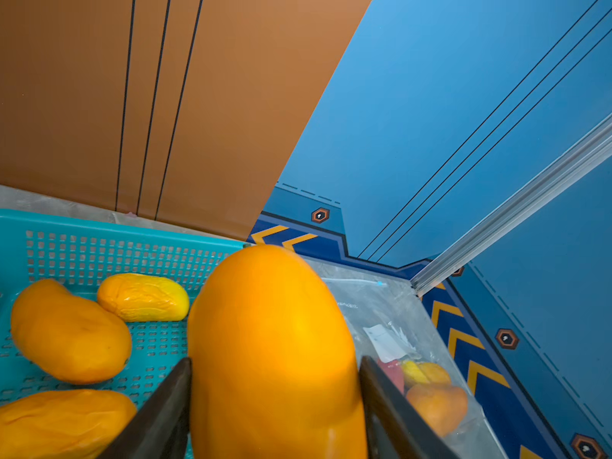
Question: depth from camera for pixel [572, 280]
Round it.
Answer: ~61 cm

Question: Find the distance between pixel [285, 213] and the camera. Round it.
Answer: ~58 cm

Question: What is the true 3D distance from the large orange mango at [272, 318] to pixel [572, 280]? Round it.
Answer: ~78 cm

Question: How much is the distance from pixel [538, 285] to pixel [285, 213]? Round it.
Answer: ~60 cm

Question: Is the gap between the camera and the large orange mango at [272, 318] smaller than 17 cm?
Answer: Yes

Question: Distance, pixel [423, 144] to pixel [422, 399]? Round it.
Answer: ~44 cm

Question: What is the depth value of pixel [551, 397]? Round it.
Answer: ~60 cm

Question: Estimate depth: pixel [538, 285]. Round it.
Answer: ~66 cm

